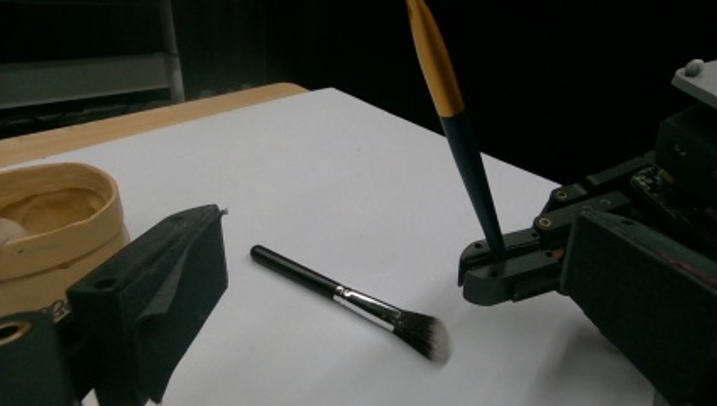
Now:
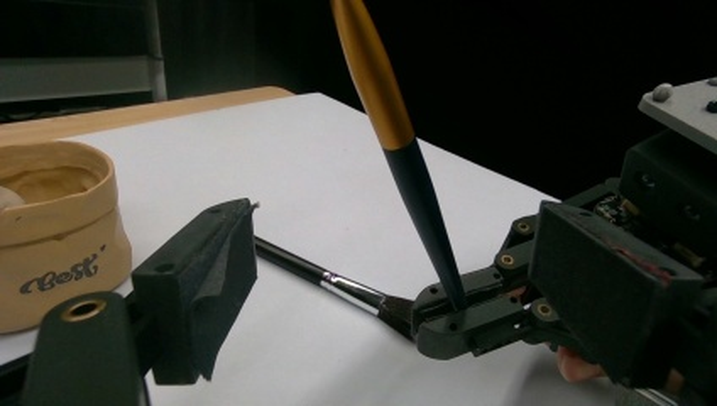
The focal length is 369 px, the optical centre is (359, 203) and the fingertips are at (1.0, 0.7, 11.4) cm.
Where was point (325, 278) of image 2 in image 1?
[338, 292]
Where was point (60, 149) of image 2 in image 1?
[65, 171]
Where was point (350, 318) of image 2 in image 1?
[365, 335]
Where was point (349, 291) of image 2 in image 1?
[363, 307]
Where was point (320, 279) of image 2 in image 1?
[333, 294]
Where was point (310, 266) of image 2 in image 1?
[322, 279]
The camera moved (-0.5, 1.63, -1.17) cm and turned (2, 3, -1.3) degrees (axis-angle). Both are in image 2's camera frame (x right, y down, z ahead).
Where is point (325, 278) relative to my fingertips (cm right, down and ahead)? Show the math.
Same point in image 1: (338, 292)
Lens distortion: small
Corrected for the turn = (338, 292) rotated by (-2, -3, 1.3) degrees = (316, 305)
Parallax in y = 305 - 278 = 27 px
Pixels from centre = 305 - 203 = 102 px
Depth = (focal length · move down - pixels from centre · move ahead) / parallax = (369 · 1.63 - 102 · (-1.17)) / 27 = (601.47 - (-119.34)) / 27 = 720.81 / 27 = 26.7 cm
Right of the camera = (x - centre x) · depth / focal length = (325 - 359) · 26.7 / 369 = -2.5 cm
Down from the camera = (y - centre y) · depth / focal length = (278 - 203) · 26.7 / 369 = 5.4 cm
Offset = (right, down, depth) - fingertips = (-2.5, 5.4, 26.7) - (1.0, 0.7, 11.4) = (-3.5, 4.7, 15.3) cm
If I closed now, would that point be between the fingertips? no
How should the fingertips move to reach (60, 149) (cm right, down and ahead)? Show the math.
Same point in image 1: (65, 171)
Lens distortion: small
Corrected for the turn = (65, 171) rotated by (-2, -3, 1.3) degrees = (34, 176)
Parallax in y = 176 - 149 = 27 px
Pixels from centre = 176 - 203 = -27 px
Depth = (focal length · move down - pixels from centre · move ahead) / parallax = (369 · 1.63 - (-27) · (-1.17)) / 27 = (601.47 - 31.59) / 27 = 569.88 / 27 = 21.1 cm
Right of the camera ≈ -17.3 cm
Down from the camera ≈ -3.1 cm
Offset = (right, down, depth) - fingertips = (-17.3, -3.1, 21.1) - (1.0, 0.7, 11.4) = (-18.3, -3.8, 9.7) cm
If I closed now, would that point be between the fingertips? no
